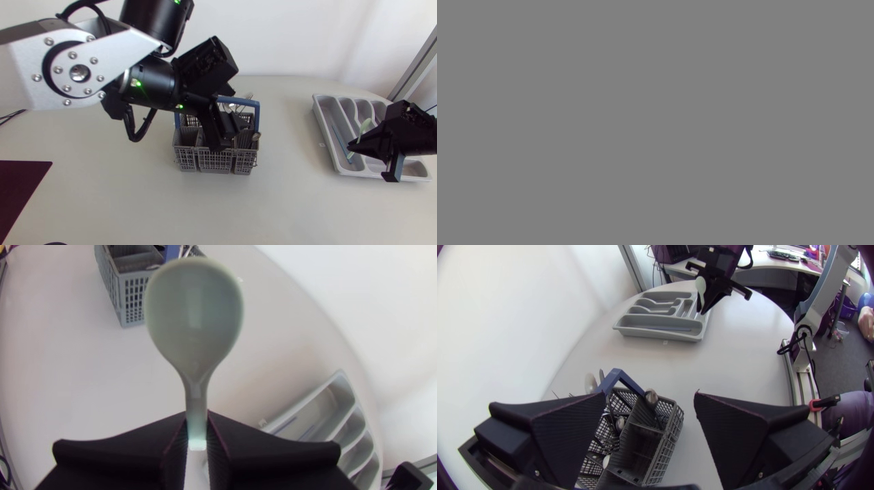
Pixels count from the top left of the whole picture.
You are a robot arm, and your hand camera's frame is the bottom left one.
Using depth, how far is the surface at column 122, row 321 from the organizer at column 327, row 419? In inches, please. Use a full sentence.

The distance from the surface at column 122, row 321 to the organizer at column 327, row 419 is 17 inches.

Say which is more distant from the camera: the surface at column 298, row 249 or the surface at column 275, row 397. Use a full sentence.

Comparing how far the surface at column 298, row 249 and the surface at column 275, row 397 are from the camera, the farther is the surface at column 298, row 249.

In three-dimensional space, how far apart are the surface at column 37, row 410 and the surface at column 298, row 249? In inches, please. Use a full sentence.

Going straight from the surface at column 37, row 410 to the surface at column 298, row 249 covers 33 inches.

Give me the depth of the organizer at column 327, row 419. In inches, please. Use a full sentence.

The camera sees the organizer at column 327, row 419 at a depth of 14 inches.

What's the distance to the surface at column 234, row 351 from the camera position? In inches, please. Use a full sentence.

Measured from the camera, the surface at column 234, row 351 is 14 inches away.

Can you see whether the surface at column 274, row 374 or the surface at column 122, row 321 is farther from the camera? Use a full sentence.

For the surface at column 274, row 374 versus the surface at column 122, row 321, the deeper object is the surface at column 274, row 374.

